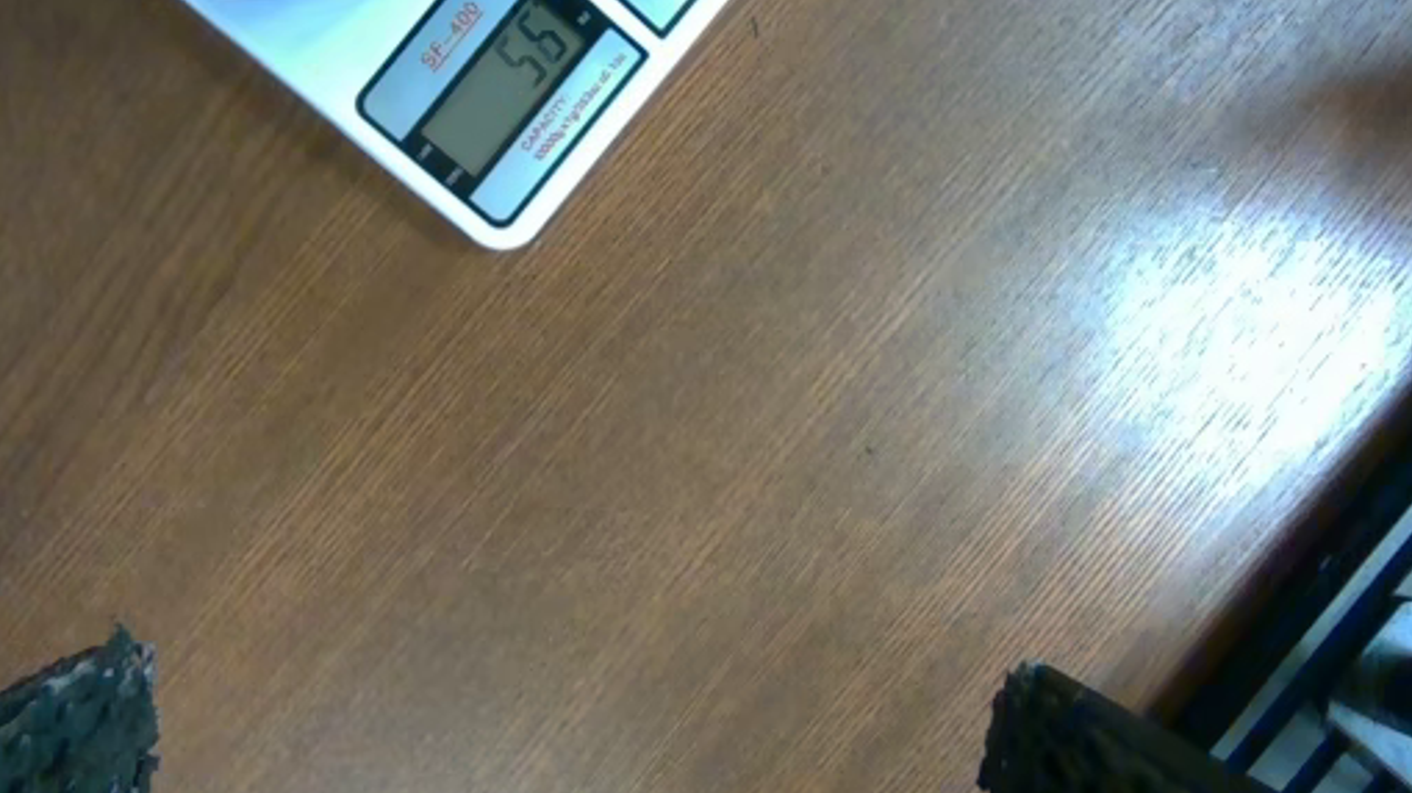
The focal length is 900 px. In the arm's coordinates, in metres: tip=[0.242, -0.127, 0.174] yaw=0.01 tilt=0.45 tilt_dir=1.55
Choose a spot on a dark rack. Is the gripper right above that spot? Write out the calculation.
Dark rack: pixel (1316, 630)
Where the gripper would land: (574, 491)
Gap right in the image ≈ 0.231 m
Gap up in the image ≈ -0.040 m
Image right, in the arm's axes = (cos(yaw), sin(yaw)) = (cos(0.01), sin(0.01)) = (1.000, 0.010)
Image up, in the arm's axes = (-sin(yaw), cos(yaw)) = (-0.010, 1.000)
Move = gap right · image right + gap up · image up = 0.231 · (1.000, 0.010) + (-0.040) · (-0.010, 1.000) = (0.231, -0.038) m
Target = tip + move = (0.242, -0.127) + (0.231, -0.038) = (0.473, -0.165) m
Length of the move = √(0.231² + (-0.038)²) = 0.234 m
Lined up (within 0.02 m)? 0.234 ≥ 0.02, so no
